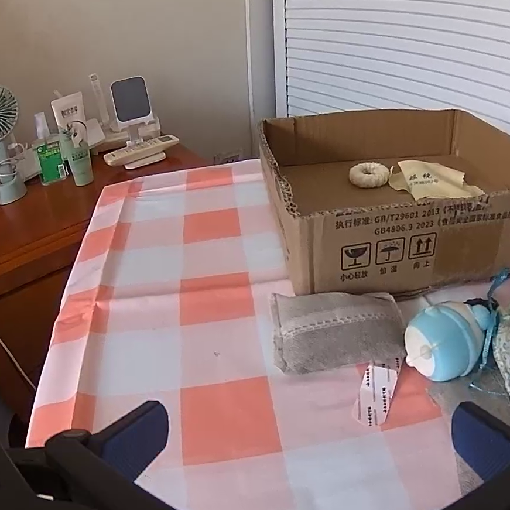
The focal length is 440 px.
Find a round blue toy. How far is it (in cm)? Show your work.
Pixel: (441, 342)
Edges: (431, 380), (456, 301)
Apparent size = √((456 - 431)² + (380 - 301)²) = 83 px
Physical size ≈ 4.8 cm
Depth = focal length · physical size / apparent size = 440 · 4.8 / 83 = 25.4 cm
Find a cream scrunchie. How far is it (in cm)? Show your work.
Pixel: (369, 175)
Edges: (348, 175), (389, 175)
Apparent size = 389 - 348 = 41 px
Physical size ≈ 4.2 cm
Depth = focal length · physical size / apparent size = 440 · 4.2 / 41 = 45.1 cm
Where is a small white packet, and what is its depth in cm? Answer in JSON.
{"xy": [377, 392], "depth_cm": 25.4}
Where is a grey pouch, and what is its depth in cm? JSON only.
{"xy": [336, 331], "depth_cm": 26.9}
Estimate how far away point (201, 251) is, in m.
0.37
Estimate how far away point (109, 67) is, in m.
0.78
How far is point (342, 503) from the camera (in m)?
0.20
